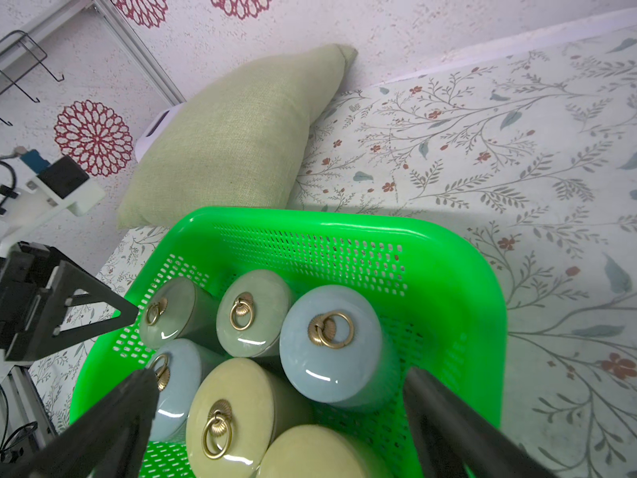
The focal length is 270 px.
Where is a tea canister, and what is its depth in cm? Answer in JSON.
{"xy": [340, 361], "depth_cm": 18.0}
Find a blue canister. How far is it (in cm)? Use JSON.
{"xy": [183, 362], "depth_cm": 24.9}
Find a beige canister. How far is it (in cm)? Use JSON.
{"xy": [313, 452], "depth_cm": 16.2}
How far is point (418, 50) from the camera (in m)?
0.465
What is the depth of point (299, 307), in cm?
22.1
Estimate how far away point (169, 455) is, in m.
0.257
